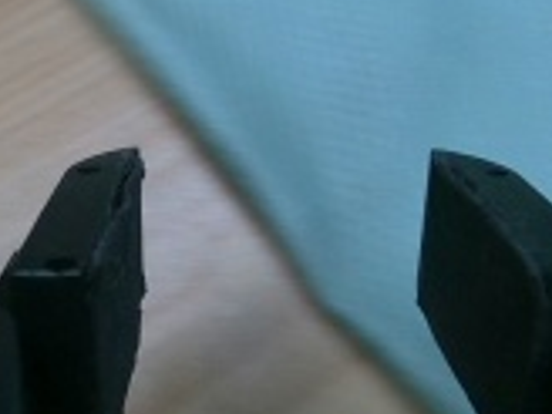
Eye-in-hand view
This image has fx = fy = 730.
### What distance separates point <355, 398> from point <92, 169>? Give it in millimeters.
My estimate is 61 millimeters.

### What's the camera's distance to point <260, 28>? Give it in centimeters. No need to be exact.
Roughly 16 centimeters.

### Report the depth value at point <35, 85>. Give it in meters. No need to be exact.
Somewhere near 0.15 meters.

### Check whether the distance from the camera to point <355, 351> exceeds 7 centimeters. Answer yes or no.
Yes

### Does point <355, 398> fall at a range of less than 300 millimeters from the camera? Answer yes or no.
Yes

